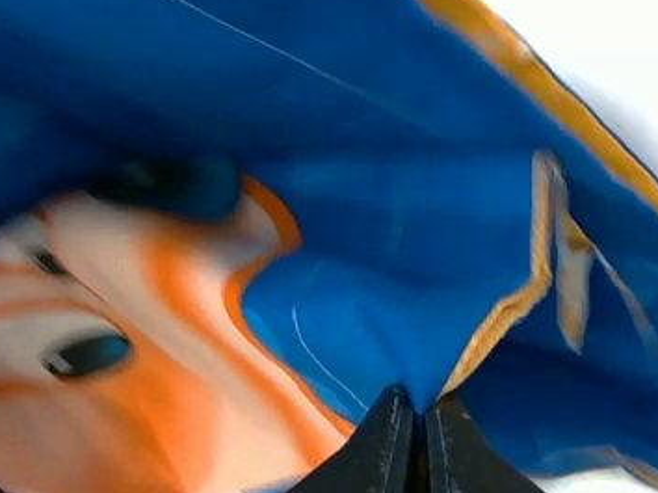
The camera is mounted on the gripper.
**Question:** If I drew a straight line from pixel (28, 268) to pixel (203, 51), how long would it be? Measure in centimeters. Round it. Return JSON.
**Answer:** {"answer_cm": 11}

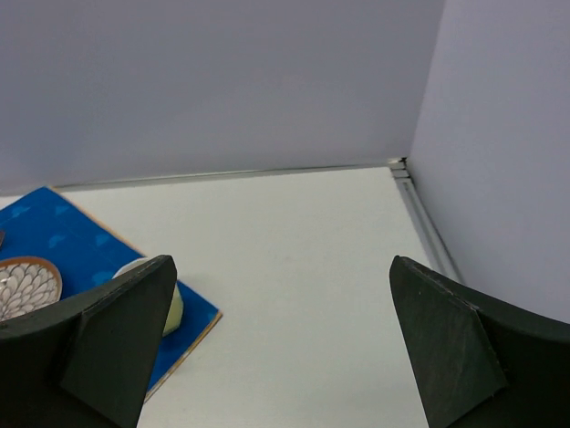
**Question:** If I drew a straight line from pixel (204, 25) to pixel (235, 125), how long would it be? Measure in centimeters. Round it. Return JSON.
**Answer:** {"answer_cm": 20}

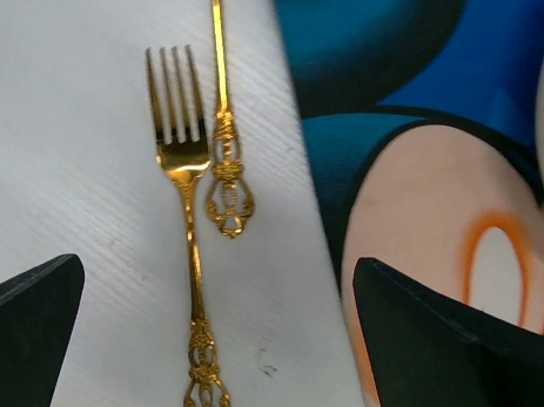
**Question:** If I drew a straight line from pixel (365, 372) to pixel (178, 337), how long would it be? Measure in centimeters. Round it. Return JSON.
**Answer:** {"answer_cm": 10}

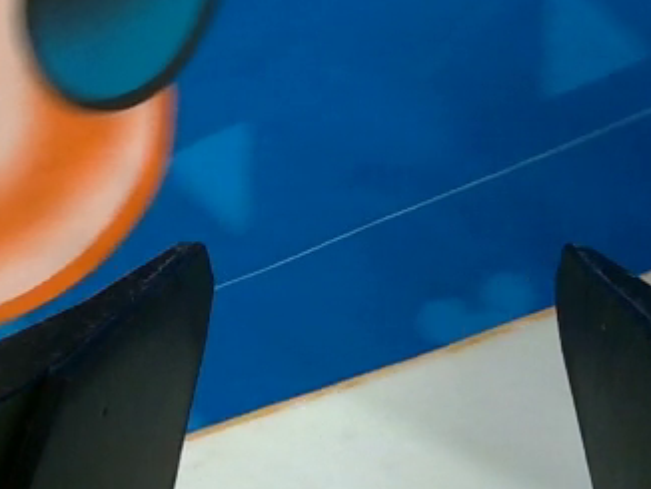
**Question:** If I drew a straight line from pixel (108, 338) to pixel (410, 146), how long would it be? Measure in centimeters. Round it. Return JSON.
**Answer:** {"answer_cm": 15}

